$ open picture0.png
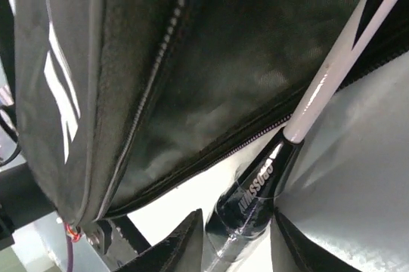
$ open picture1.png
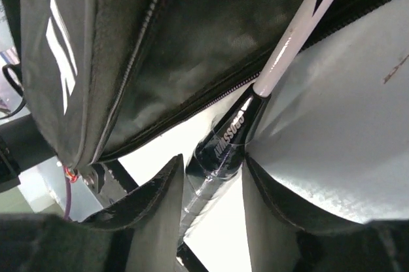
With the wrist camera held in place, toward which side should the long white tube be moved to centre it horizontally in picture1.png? left
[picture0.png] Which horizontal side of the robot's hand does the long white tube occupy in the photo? right
